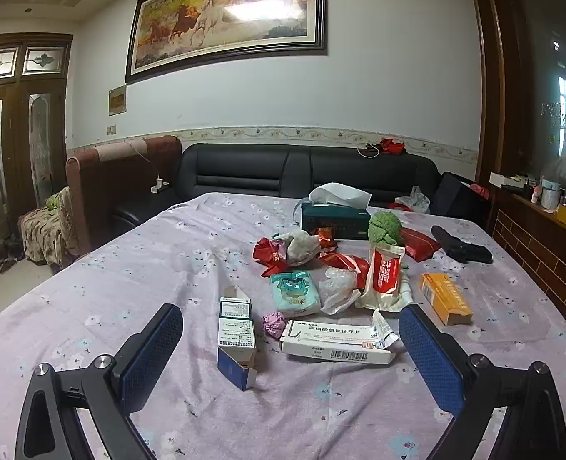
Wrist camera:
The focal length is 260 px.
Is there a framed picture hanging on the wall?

Yes, a framed picture hangs on the wall.

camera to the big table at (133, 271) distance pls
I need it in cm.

roughly 36.7 cm

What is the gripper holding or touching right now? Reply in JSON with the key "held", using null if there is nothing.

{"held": null}

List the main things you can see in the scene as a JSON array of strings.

["black sofa", "framed picture", "table with a floral cloth", "tissue box", "white medicine boxes", "orange box", "crumpled pink ball", "green crumpled item", "red and white packet", "clear plastic bag", "black gripper fingers", "door"]

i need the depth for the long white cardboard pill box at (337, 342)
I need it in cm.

roughly 23.8 cm

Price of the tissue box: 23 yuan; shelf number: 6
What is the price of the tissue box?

23 yuan

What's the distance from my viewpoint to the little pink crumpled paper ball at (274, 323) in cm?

roughly 26.5 cm

